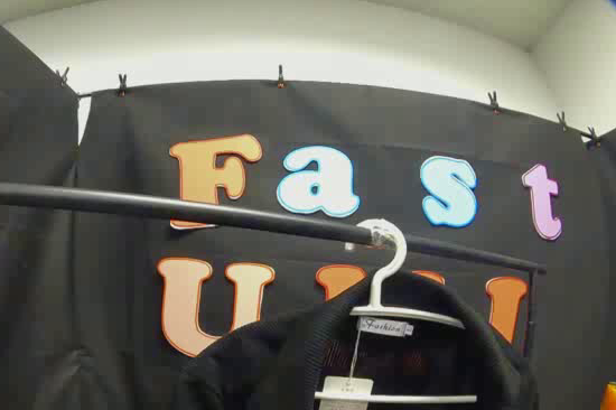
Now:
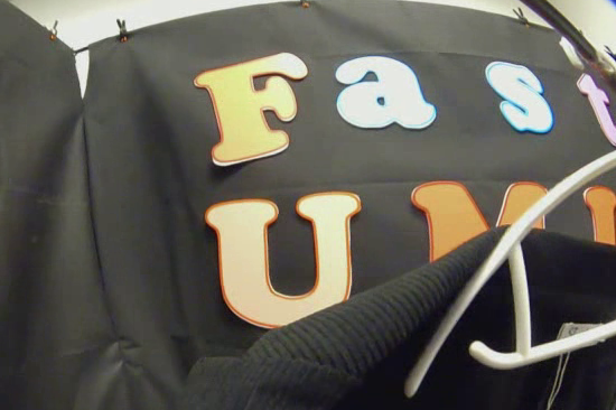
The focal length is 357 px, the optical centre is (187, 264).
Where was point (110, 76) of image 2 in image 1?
[104, 128]
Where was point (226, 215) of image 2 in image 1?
[173, 268]
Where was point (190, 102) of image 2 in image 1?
[163, 168]
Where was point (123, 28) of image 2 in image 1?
[123, 83]
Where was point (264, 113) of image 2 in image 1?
[217, 189]
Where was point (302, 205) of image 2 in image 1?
[230, 270]
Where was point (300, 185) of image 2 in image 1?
[232, 253]
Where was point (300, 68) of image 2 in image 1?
[256, 152]
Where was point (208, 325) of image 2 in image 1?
[149, 347]
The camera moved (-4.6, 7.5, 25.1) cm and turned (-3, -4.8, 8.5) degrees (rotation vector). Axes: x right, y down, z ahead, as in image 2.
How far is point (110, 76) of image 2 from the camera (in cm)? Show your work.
Match in image 1: (104, 128)
Lens distortion: too large to triangulate
Depth by eye ≈ 92.9 cm
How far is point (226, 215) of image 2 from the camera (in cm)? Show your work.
Match in image 1: (173, 268)
Lens distortion: too large to triangulate
Depth by eye ≈ 74.5 cm
